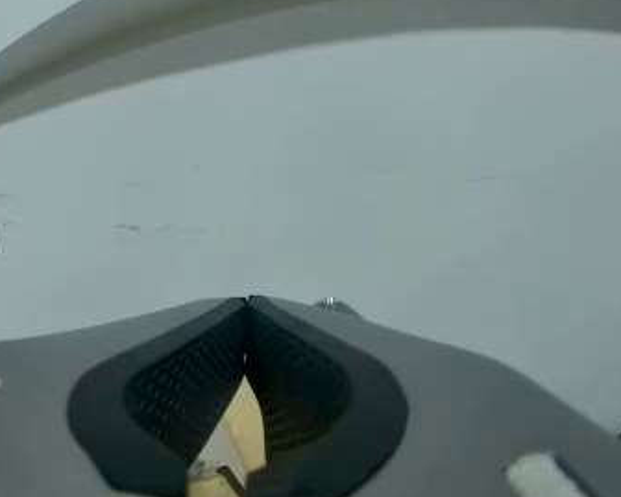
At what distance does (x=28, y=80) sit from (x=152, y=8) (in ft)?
1.934

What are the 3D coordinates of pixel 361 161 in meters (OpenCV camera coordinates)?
(0.088, -0.140, 0.455)

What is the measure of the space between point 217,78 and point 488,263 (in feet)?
1.954

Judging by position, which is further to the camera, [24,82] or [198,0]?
[24,82]

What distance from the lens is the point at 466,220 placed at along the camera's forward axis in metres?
0.457

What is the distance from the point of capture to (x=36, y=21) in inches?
11.87

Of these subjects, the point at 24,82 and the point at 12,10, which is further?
the point at 24,82

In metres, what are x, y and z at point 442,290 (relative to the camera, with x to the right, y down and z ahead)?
(0.222, 0.078, 0.484)

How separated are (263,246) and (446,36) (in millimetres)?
503

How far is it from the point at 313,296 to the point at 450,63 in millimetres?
469

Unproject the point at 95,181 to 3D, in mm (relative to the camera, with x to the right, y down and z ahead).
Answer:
(-503, -129, 523)

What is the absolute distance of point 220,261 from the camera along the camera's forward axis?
0.520 meters

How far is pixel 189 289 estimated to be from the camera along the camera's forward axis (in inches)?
21.26

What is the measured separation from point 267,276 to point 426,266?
271 mm

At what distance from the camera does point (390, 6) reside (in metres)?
0.386

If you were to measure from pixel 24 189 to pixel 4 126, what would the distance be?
0.298 m

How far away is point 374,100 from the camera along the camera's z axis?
430mm

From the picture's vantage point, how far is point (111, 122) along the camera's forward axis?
488 millimetres

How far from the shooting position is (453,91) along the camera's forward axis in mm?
413

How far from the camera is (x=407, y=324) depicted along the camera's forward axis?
50.2 cm

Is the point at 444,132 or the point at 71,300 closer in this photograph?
the point at 444,132
